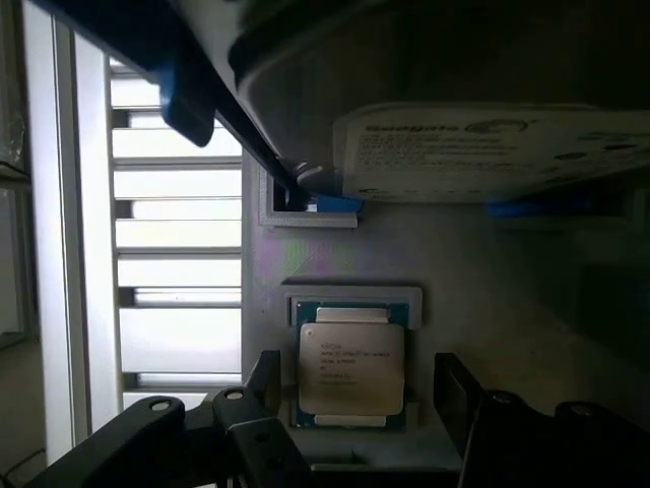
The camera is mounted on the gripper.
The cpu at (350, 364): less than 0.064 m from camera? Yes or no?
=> no
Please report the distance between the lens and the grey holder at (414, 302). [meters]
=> 0.16
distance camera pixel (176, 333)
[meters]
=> 0.18
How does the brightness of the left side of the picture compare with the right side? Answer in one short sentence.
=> The left side is very bright, while the right side is dim and shadowy.
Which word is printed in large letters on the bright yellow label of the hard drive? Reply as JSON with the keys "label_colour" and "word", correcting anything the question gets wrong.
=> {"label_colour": "white, not bright yellow", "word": "Seagate"}
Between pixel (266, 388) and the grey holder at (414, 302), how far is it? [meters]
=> 0.07
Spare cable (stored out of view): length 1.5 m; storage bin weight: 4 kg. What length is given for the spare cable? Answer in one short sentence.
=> The spare cable is listed as 1.5 m long.
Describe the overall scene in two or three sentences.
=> A black gripper reaches in from the bottom edge over a grey surface, where a square processor chip sits between grey holder pieces. A hard drive with a white label looms across the upper right, next to a blue part. On the left is a bright white slatted panel beside a pale frame.
